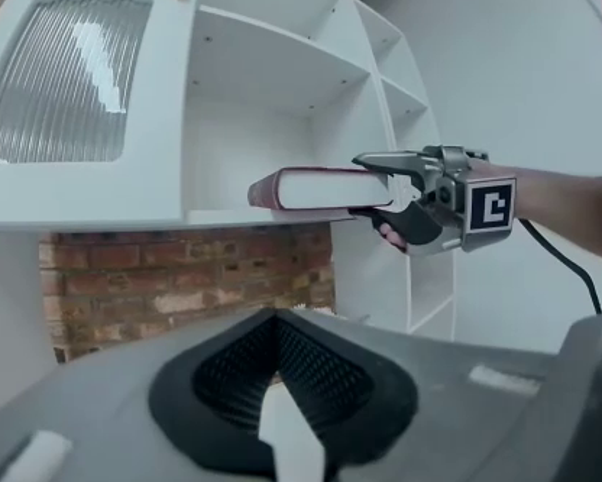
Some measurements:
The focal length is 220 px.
> What distance separates the surface at (171, 52) from the camera in centimeters? Digits only.
16.4
> Say whether the surface at (233, 120) sits closer to the lens than the surface at (389, 167) does.
No
> For my depth test, please say which of the surface at (307, 280) and the surface at (368, 346) is the farther object.
surface at (307, 280)
> Estimate the camera's range to the surface at (456, 103). Use centimeters. Digits only.
71.9
> How far off is the surface at (465, 138) from whoever took this picture in centimeters? Digits only.
73.4
